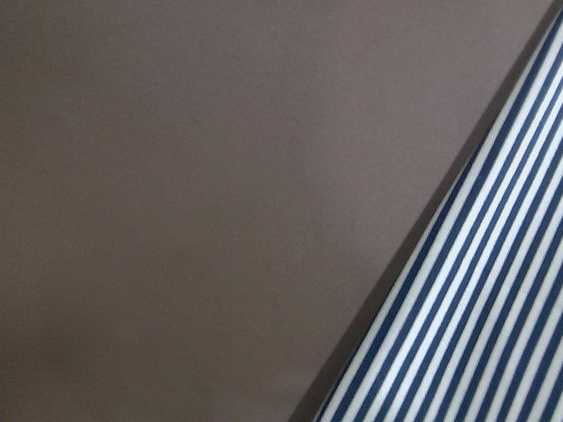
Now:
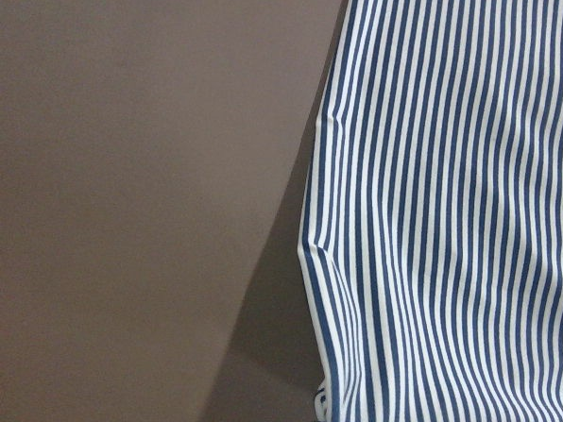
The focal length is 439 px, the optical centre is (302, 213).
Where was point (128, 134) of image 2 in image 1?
[225, 44]
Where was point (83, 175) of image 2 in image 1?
[152, 79]
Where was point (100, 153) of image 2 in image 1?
[182, 58]
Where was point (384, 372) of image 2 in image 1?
out of view
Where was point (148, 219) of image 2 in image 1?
[216, 161]
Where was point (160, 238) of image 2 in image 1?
[222, 190]
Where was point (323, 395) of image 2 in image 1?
out of view
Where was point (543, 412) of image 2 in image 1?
out of view
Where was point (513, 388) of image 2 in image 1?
out of view
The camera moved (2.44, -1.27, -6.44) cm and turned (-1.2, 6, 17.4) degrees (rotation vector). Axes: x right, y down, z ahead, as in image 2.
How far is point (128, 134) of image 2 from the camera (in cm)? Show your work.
Same point in image 1: (225, 44)
Lens distortion: small
Corrected for the turn = (225, 44) rotated by (1.2, -6, -17.4) degrees = (126, 67)
Shift in y = 67 - 134 = -67 px
Pixels from centre = 67 - 213 = -146 px
Depth = (focal length × move down - pixels from centre × move ahead) / shift = (439 × (-1.27) - (-146) × (-6.44)) / (-67) = (-557.53 - 940.24) / (-67) = -1497.77 / (-67) = 22.4 cm
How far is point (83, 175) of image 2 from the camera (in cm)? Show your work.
Same point in image 1: (152, 79)
Lens distortion: small
Corrected for the turn = (152, 79) rotated by (1.2, -6, -17.4) degrees = (61, 123)
Shift in y = 123 - 175 = -52 px
Pixels from centre = 123 - 213 = -90 px
Depth = (focal length × move down - pixels from centre × move ahead) / shift = (439 × (-1.27) - (-90) × (-6.44)) / (-52) = (-557.53 - 579.6) / (-52) = -1137.13 / (-52) = 21.9 cm
